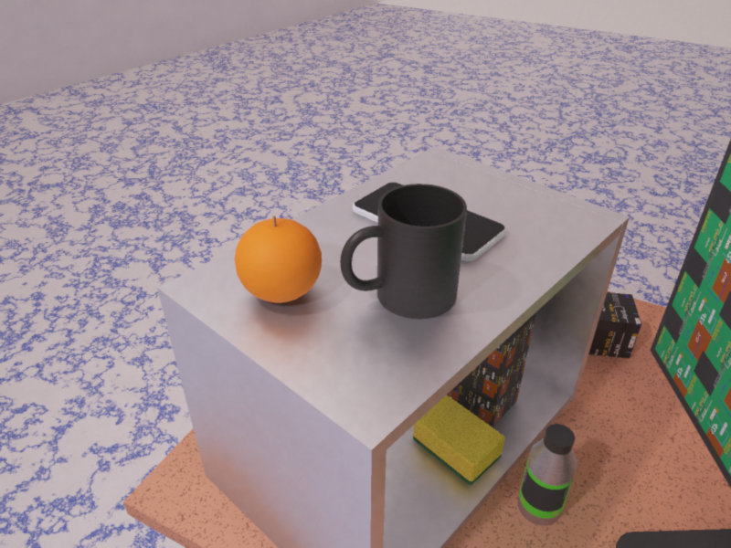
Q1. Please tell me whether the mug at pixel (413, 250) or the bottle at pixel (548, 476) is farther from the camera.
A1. the bottle

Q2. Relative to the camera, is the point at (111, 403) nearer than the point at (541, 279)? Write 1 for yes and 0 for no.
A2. 0

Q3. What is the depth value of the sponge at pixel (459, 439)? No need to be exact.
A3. 72 cm

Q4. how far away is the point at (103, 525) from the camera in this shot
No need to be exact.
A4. 136 cm

